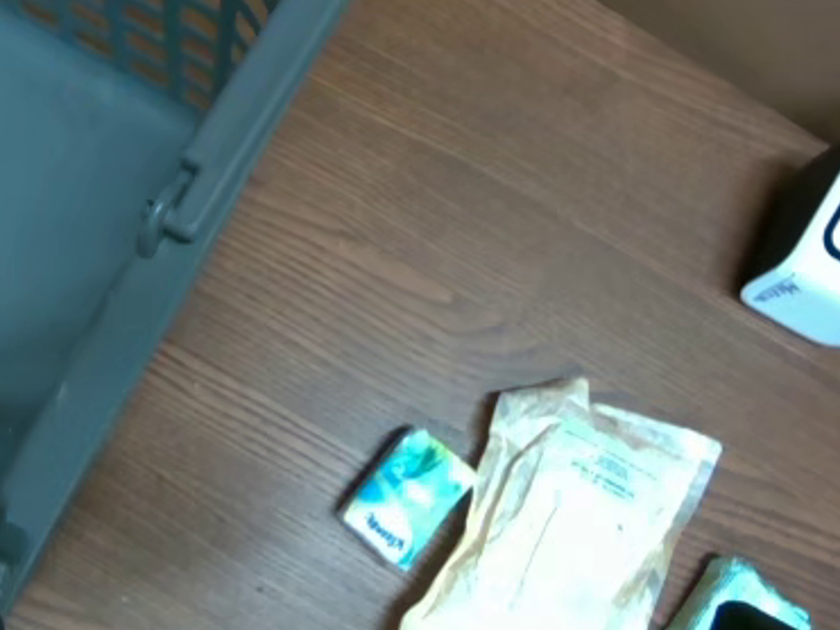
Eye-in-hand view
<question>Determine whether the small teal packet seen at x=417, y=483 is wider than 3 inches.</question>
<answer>Nope.</answer>
